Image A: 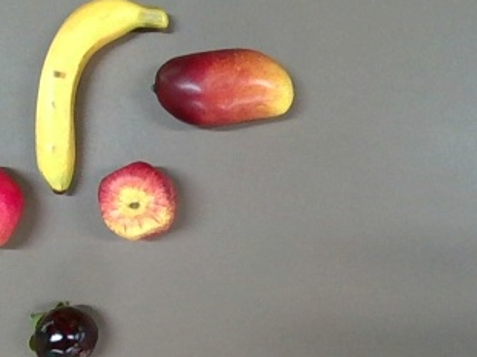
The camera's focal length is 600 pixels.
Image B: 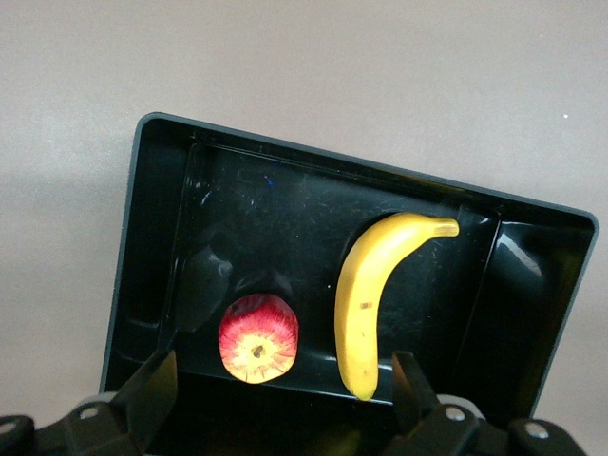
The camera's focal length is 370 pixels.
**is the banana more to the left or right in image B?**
right

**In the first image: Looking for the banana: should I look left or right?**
left

